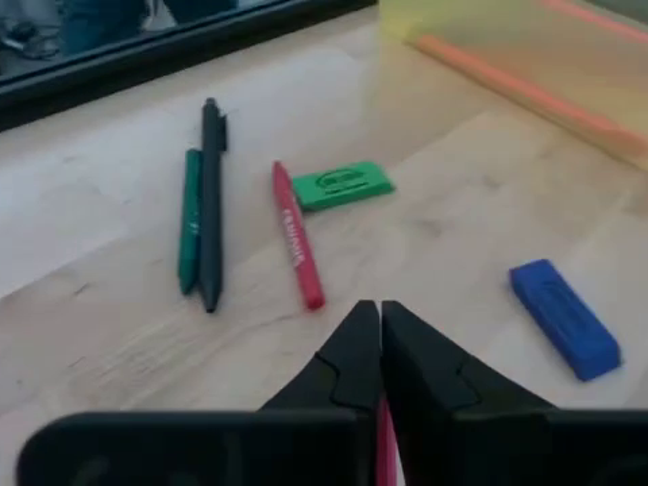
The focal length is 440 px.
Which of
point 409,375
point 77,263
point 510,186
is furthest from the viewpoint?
point 510,186

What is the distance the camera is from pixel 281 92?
27.7cm

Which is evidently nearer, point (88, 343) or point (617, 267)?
point (88, 343)

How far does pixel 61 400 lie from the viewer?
14.5cm

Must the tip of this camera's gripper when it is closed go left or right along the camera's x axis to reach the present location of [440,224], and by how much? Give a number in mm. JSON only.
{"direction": "right", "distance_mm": 41}

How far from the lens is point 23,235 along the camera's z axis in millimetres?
192

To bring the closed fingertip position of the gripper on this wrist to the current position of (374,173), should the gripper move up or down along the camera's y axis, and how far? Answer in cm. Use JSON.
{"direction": "up", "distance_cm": 5.5}

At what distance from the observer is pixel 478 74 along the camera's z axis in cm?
28.7

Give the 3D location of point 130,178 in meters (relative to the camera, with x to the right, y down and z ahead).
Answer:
(-0.095, -0.032, 0.219)

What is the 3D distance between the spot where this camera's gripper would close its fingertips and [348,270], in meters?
0.07

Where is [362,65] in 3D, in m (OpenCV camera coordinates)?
(0.027, -0.124, 0.305)

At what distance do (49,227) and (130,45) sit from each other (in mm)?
140

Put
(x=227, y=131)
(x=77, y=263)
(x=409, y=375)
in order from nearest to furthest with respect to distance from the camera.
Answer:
1. (x=409, y=375)
2. (x=77, y=263)
3. (x=227, y=131)

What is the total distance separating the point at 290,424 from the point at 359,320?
0.06 meters

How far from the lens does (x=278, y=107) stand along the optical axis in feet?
0.87

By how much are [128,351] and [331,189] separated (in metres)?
0.11

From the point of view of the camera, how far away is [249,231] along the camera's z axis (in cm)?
19.7

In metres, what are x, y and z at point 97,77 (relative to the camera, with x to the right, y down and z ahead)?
(-0.134, -0.098, 0.263)

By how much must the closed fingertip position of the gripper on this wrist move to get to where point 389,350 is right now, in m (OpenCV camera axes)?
(-0.001, 0.002, -0.021)

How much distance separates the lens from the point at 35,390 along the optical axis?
0.481ft

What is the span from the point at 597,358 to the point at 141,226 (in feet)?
0.63

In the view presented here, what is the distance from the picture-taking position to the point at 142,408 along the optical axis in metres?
0.14

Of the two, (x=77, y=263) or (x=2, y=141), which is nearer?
(x=77, y=263)

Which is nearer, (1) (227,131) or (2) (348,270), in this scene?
(2) (348,270)

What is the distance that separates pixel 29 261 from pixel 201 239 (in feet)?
0.23

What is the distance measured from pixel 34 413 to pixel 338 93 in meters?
0.23

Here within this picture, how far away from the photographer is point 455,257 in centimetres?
19.0
